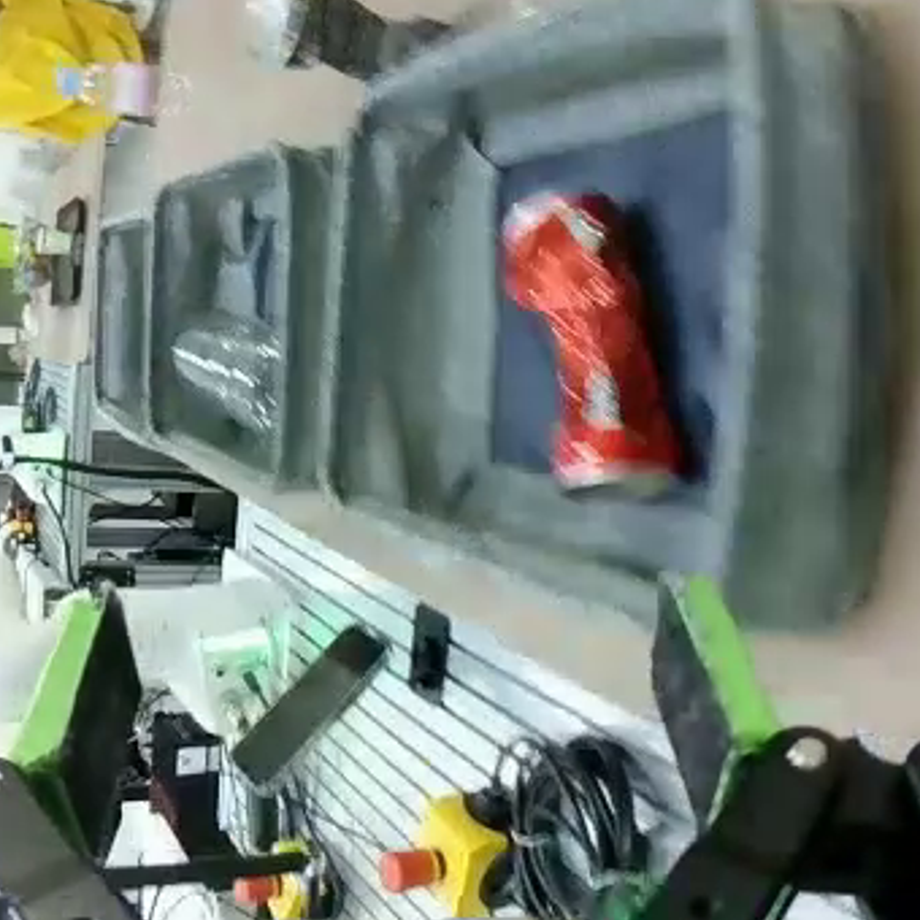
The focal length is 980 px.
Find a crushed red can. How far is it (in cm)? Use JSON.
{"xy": [566, 258], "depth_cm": 40.0}
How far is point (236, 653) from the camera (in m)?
1.092
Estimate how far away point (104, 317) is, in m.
1.121
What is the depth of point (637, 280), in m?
0.420
